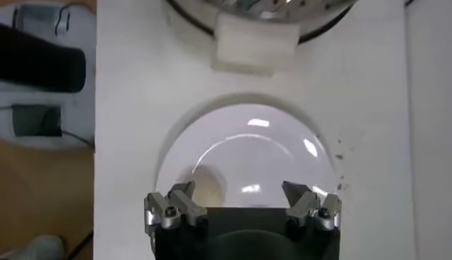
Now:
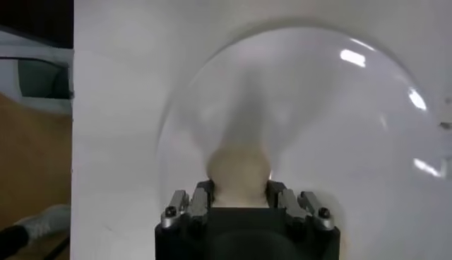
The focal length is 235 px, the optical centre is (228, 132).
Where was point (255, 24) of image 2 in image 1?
[214, 102]
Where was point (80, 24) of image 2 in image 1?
[98, 105]
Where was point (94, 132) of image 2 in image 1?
[108, 177]
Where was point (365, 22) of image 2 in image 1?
[282, 99]
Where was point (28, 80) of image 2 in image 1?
[21, 122]
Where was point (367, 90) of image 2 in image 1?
[285, 142]
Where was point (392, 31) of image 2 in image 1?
[299, 104]
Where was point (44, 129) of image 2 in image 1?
[29, 163]
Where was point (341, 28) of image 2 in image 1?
[268, 103]
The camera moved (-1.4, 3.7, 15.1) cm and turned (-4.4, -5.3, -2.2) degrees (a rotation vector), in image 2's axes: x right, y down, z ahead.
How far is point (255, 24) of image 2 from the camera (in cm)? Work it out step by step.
Match in image 1: (214, 102)
Lens distortion: small
Corrected for the turn = (214, 102) rotated by (4.4, 5.3, 2.2) degrees = (237, 83)
Parallax in y = 83 - 24 = 59 px
Pixels from centre = 83 - 132 = -49 px
Depth = (focal length * move down - pixels from centre * move ahead) / parallax = (235 * 3.7 - (-49) * 15.1) / 59 = (869.5 - (-739.9)) / 59 = 1609.4 / 59 = 27.3 cm
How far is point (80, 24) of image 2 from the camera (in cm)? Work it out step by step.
Match in image 1: (98, 105)
Lens distortion: small
Corrected for the turn = (98, 105) rotated by (4.4, 5.3, 2.2) degrees = (125, 84)
Parallax in y = 84 - 24 = 60 px
Pixels from centre = 84 - 132 = -48 px
Depth = (focal length * move down - pixels from centre * move ahead) / parallax = (235 * 3.7 - (-48) * 15.1) / 60 = (869.5 - (-724.8)) / 60 = 1594.3 / 60 = 26.6 cm
